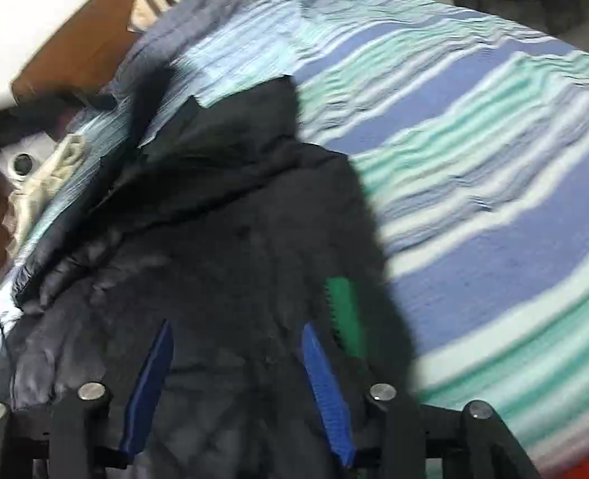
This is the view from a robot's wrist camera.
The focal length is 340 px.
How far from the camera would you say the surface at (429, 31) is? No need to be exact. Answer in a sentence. It's roughly 40 centimeters from the lens.
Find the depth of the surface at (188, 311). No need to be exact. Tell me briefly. About 19 centimeters from the camera.
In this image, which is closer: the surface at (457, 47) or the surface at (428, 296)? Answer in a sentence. The surface at (428, 296) is in front.
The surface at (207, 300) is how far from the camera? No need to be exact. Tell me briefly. Estimated at 19 centimeters.
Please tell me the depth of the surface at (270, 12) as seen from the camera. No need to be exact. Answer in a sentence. That's 99 centimeters.
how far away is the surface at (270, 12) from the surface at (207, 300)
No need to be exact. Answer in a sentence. The distance is about 113 centimeters.
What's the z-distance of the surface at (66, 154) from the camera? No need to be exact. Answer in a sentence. It's roughly 96 centimeters from the lens.
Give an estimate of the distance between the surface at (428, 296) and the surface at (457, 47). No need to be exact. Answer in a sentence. It comes to 32 centimeters.
